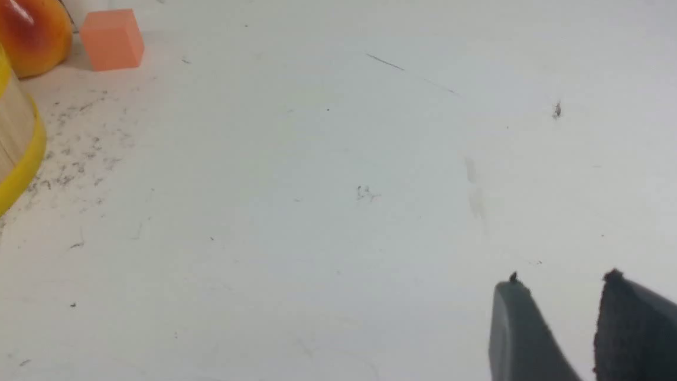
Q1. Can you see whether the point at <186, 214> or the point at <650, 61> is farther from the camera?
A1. the point at <650, 61>

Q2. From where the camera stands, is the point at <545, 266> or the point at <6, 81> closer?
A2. the point at <545, 266>

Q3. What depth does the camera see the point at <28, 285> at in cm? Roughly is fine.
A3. about 29 cm

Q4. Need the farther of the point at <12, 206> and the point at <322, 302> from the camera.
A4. the point at <12, 206>

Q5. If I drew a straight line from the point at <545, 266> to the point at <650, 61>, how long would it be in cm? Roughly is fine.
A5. about 24 cm

